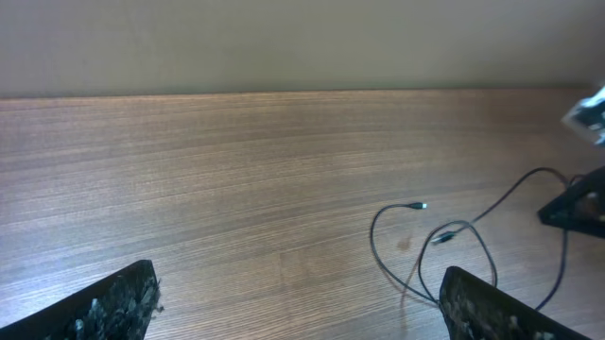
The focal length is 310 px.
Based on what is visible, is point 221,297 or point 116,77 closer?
point 221,297

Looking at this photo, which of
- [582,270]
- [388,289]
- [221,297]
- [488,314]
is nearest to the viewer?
[488,314]

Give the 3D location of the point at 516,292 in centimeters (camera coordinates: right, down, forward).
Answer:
(33.9, 19.3, 48.0)

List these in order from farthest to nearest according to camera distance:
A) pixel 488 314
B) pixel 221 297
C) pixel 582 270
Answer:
pixel 582 270, pixel 221 297, pixel 488 314

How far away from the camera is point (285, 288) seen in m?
0.40

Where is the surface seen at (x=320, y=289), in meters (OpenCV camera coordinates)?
(0.024, 0.161, 0.414)

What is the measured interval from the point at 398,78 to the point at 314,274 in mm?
424

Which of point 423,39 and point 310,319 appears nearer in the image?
point 310,319

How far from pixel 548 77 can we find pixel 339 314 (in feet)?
2.58

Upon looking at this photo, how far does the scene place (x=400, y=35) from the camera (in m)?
0.52

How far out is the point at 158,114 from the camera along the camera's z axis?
47.8cm

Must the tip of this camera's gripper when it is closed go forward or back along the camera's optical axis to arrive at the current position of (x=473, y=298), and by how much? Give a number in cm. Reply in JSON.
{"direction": "back", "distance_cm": 1.7}

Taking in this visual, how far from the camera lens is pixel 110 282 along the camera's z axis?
7.5 centimetres

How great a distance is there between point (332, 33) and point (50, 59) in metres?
0.40

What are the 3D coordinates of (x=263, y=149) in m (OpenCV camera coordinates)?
(-0.064, -0.034, 0.492)

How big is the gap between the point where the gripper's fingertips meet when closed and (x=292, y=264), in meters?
0.34

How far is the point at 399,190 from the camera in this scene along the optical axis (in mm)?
518

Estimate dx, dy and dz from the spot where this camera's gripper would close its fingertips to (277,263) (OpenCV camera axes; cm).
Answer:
(-3.4, 9.3, 32.0)

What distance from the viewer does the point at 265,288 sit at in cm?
39.8

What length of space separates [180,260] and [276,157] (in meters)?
0.20

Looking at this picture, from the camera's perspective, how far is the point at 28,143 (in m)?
0.41

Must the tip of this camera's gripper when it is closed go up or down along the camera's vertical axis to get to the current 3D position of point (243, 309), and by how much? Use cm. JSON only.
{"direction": "down", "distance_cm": 13.9}

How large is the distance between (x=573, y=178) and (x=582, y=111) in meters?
0.48

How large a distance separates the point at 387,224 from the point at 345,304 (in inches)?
5.54

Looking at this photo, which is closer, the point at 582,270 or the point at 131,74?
the point at 131,74

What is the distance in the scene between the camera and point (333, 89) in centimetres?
60.3

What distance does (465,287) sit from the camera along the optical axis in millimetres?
83
